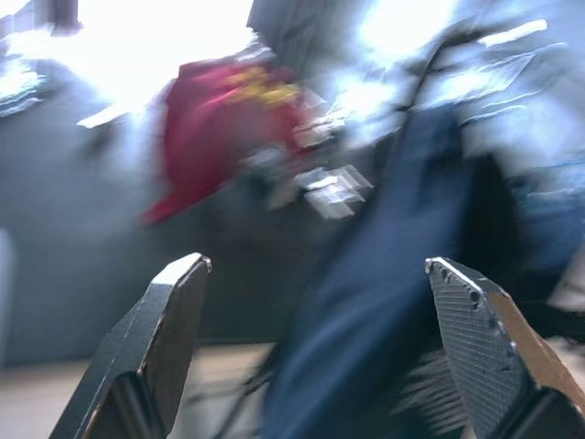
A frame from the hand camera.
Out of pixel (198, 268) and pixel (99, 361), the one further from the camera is pixel (198, 268).
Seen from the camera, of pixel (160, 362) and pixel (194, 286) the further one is pixel (194, 286).
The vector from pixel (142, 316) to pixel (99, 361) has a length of 0.4 inches.
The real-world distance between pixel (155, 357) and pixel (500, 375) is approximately 2.7 inches.
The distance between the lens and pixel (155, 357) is 2.8 inches.
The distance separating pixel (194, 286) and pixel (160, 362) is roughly 1.0 inches.
